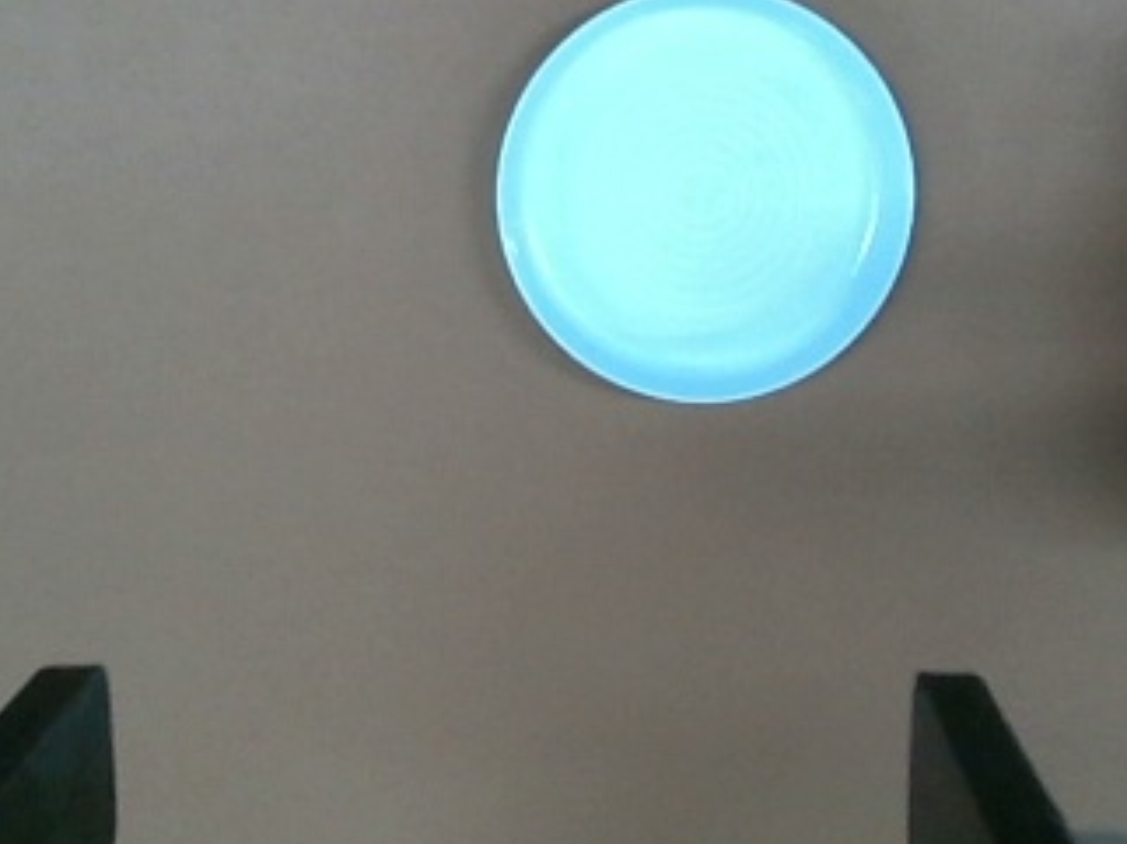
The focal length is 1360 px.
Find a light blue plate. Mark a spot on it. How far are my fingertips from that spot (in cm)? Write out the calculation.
Where the fingertips would meet: pixel (510, 748), depth ~ 16.4 cm
Light blue plate: pixel (705, 159), depth ~ 61.7 cm
Forward = object depth - fingertip depth = 61.7 - 16.4 = 45.3 cm
Right of the fingertips ~ 6.0 cm
Down from the fingertips ~ -9.7 cm
Total distance = sqrt(forward**2 + right**2 + down**2) = sqrt(45.3**2 + 6.0**2 + (-9.7)**2) = 46.7 cm
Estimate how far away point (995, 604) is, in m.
0.642
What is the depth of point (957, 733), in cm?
13.5
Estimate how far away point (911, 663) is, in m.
0.643
